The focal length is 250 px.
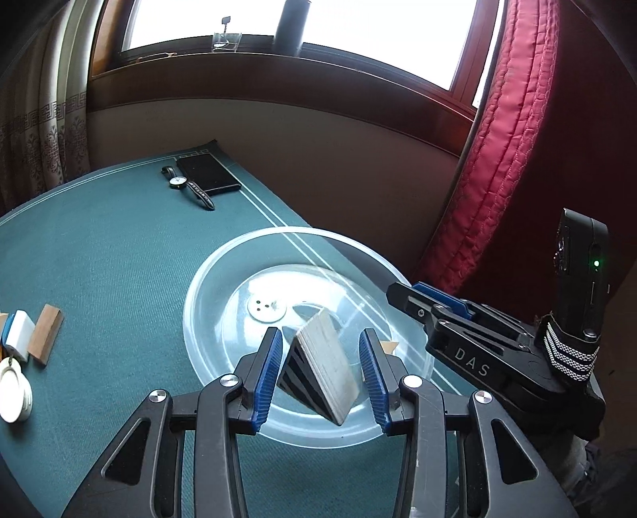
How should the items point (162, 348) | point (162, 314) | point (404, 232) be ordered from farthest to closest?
point (404, 232) > point (162, 314) > point (162, 348)

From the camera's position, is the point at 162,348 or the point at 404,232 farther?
the point at 404,232

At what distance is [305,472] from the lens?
13.3 centimetres

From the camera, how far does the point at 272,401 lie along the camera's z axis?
0.169 metres

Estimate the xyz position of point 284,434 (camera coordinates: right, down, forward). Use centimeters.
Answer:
(-2.1, 10.1, 12.6)

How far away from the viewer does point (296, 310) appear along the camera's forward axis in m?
0.238

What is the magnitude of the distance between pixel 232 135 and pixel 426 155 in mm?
472

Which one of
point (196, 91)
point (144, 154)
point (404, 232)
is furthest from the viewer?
point (404, 232)

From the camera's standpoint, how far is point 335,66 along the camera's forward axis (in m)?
0.383

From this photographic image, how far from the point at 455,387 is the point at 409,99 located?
0.559 m

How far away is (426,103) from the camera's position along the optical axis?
16.86 inches

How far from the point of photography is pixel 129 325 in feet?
0.565

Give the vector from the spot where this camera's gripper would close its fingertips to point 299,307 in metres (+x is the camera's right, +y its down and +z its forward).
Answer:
(-0.019, 0.002, 0.112)

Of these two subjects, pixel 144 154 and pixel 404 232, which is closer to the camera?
pixel 144 154

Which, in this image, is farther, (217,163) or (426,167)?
(426,167)

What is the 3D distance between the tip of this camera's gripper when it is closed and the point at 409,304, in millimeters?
71

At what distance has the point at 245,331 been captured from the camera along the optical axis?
0.207 m

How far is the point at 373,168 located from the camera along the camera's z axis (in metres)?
0.551

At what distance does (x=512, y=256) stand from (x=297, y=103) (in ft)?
1.787

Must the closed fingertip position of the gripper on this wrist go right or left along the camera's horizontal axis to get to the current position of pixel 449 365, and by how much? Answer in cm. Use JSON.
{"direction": "right", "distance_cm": 6.5}

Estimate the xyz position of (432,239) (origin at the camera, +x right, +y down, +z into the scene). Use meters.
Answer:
(0.277, -0.075, 0.551)

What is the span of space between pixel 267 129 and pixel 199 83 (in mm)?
208

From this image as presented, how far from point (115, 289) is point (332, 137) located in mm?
509

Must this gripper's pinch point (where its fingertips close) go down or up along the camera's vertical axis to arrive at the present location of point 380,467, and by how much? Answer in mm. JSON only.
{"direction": "down", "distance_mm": 123}

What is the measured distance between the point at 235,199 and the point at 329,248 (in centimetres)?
17.2

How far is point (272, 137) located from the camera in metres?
0.494

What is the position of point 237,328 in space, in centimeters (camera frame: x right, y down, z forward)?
(-7.2, 5.2, 20.7)
